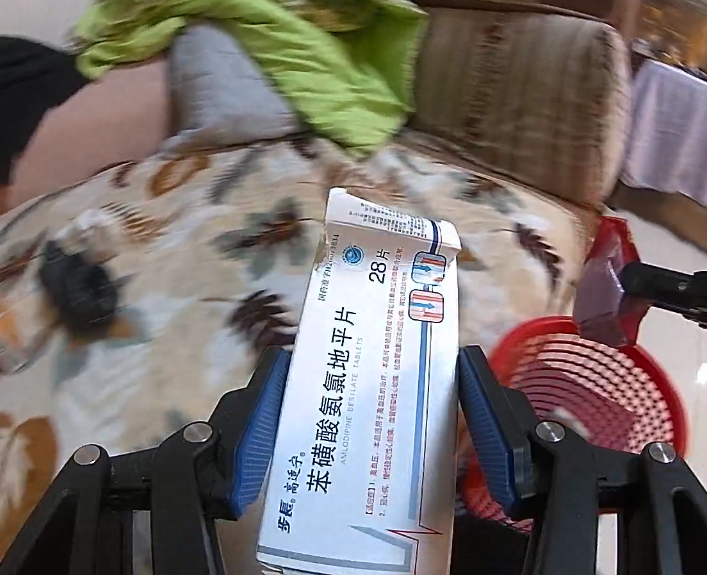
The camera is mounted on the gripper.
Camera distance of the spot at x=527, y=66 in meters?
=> around 0.578 m
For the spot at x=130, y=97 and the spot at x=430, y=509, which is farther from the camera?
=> the spot at x=130, y=97
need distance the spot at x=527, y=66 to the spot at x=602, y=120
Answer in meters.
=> around 0.175 m
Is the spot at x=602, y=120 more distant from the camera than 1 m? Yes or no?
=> no
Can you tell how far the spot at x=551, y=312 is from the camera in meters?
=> around 0.454 m
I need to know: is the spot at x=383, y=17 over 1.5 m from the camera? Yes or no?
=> no
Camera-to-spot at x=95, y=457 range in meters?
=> around 0.068 m
